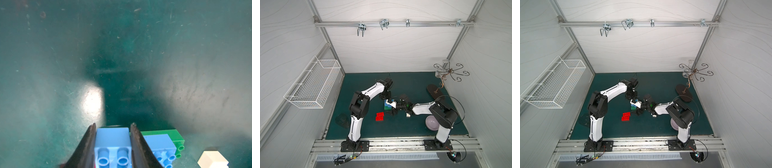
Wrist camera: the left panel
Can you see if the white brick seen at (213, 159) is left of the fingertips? no
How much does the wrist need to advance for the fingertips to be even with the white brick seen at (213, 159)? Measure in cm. 3.3 cm
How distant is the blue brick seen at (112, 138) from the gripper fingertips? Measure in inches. 0.3 in
